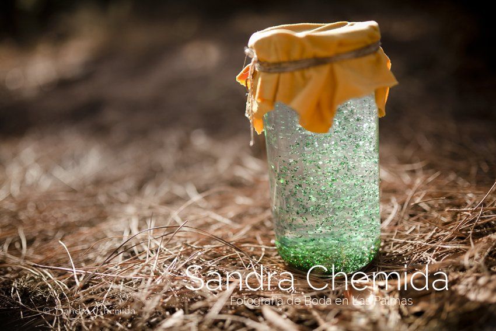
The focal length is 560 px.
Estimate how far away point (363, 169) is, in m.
0.355
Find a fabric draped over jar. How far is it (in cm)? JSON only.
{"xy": [319, 78], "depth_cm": 31.8}
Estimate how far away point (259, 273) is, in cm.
37.7
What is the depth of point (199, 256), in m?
0.399
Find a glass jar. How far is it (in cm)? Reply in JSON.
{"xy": [325, 188], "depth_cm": 35.5}
